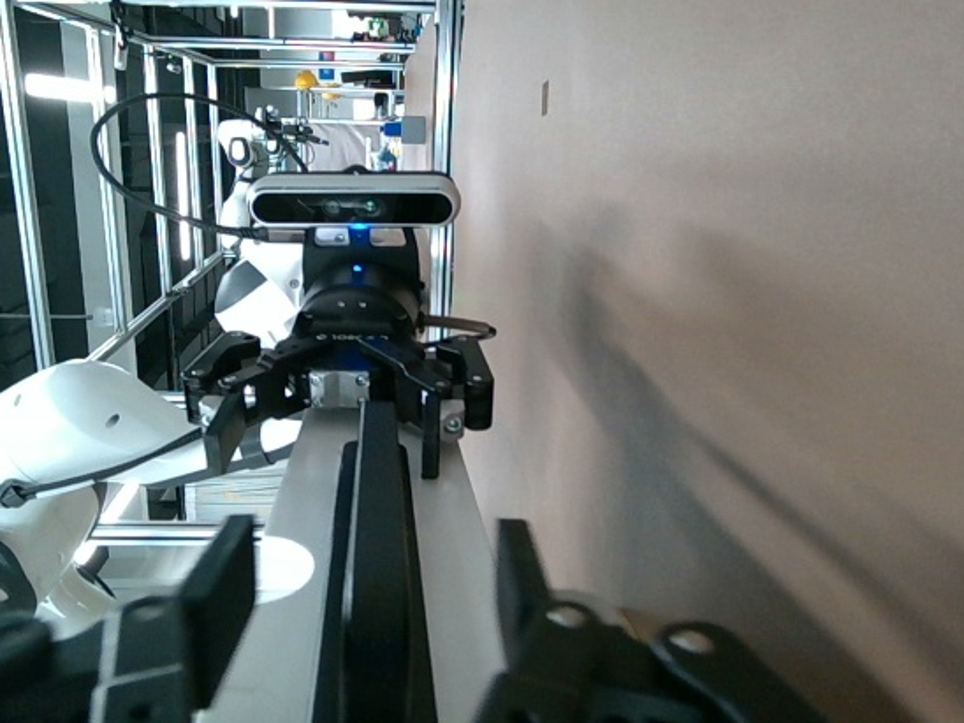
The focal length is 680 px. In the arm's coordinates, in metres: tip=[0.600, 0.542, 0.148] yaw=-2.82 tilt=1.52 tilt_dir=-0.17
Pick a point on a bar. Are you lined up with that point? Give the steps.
Bar: pixel (384, 584)
Spot straight below the gripper: (958, 541)
Error right in the image ≈ -0.003 m
Error up in the image ≈ -0.007 m
Image right, in the arm's axes = (cos(yaw), sin(yaw)) = (cos(-2.82), sin(-2.82)) = (-0.949, -0.316)
Image up, in the arm's axes = (-sin(yaw), cos(yaw)) = (0.316, -0.949)
Move = error right × image right + error up × image up = -0.003 × (-0.949, -0.316) + (-0.007) × (0.316, -0.949) = (0.001, 0.008) m
New position = tip + move = (0.600, 0.542) + (0.001, 0.008) = (0.601, 0.550) m
Distance to move = √(0.001² + 0.008²) = 0.008 m
Lined up (within 0.02 m)? 0.008 < 0.02, so yes
